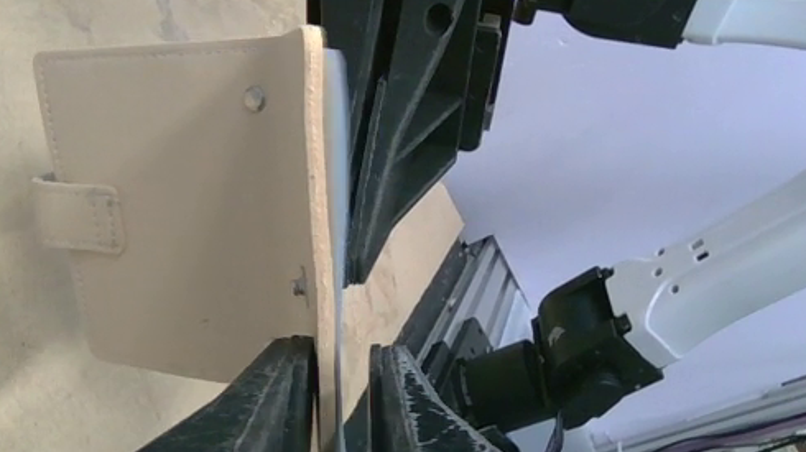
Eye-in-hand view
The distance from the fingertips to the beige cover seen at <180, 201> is 0.067 metres.
